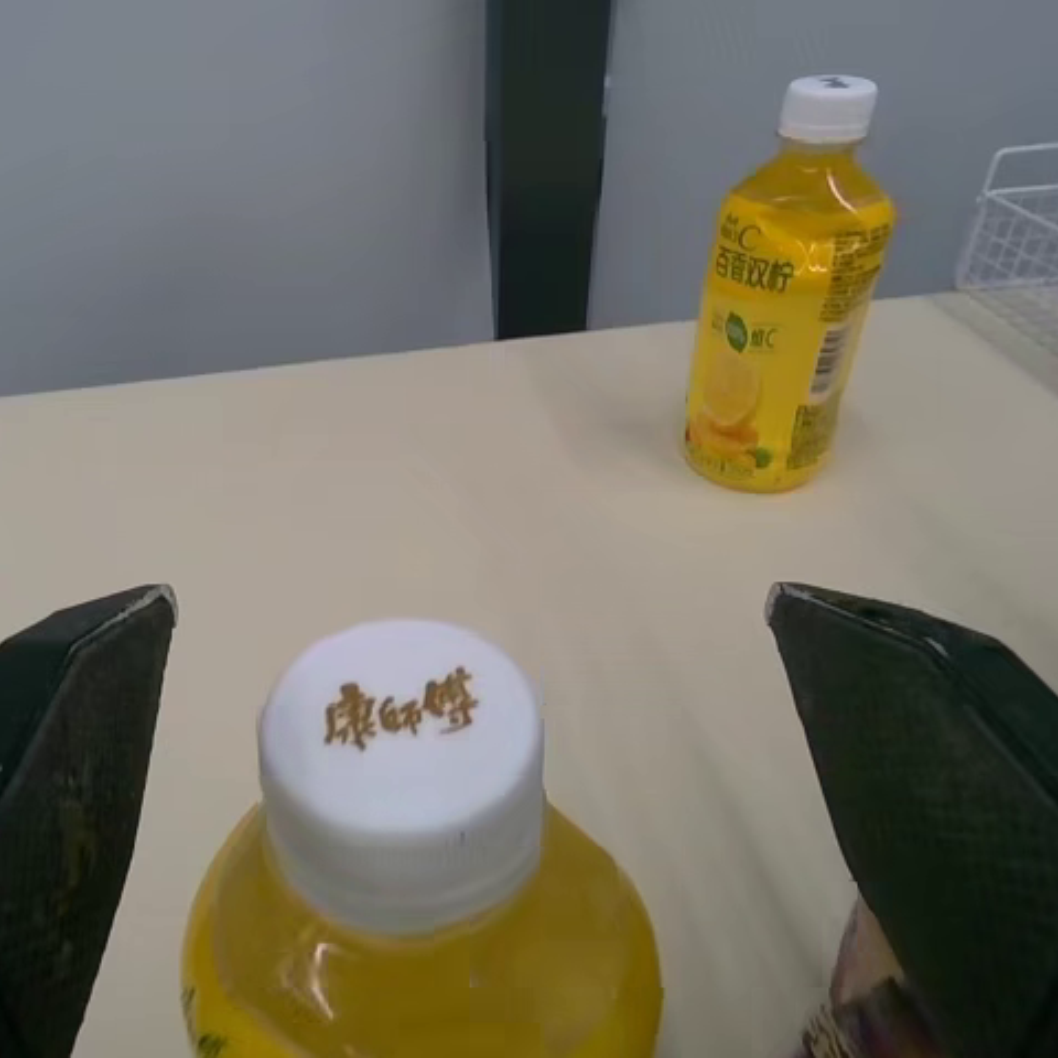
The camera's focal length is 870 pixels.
From the image, the width of the yellow bottle at column 807, row 221 is estimated at 0.058 m.
Measured in 3D, the distance from the white cap at column 402, row 728 to the yellow bottle at column 807, row 221 is 0.291 m.
A grasp on the white cap at column 402, row 728 requires a jaw opening of about 0.026 m.
The estimated length of the yellow bottle at column 807, row 221 is 0.155 m.
